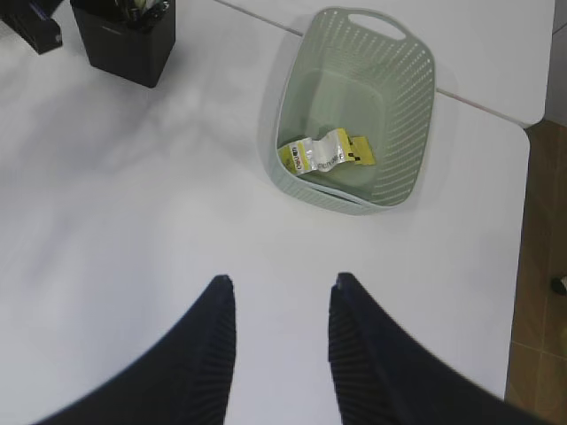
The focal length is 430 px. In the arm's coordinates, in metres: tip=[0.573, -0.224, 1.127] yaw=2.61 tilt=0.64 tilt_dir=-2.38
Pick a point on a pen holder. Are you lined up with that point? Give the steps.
Pen holder: at (130, 52)
Going straight down, the gripper lands at: (208, 279)
Error right in the picture ≈ -0.083 m
Error up in the picture ≈ 0.222 m
Picture right, in the arm's axes = (cos(yaw), sin(yaw)) = (cos(2.61), sin(2.61)) = (-0.862, 0.507)
Picture up, in the arm's axes = (-sin(yaw), cos(yaw)) = (-0.507, -0.862)
Move = error right × picture right + error up × picture up = -0.083 × (-0.862, 0.507) + 0.222 × (-0.507, -0.862) = (-0.041, -0.233) m
New position = tip + move = (0.573, -0.224) + (-0.041, -0.233) = (0.532, -0.457) m
Distance to move = √((-0.041)² + (-0.233)²) = 0.237 m
Lined up (within 0.02 m)? 0.237 ≥ 0.02, so no
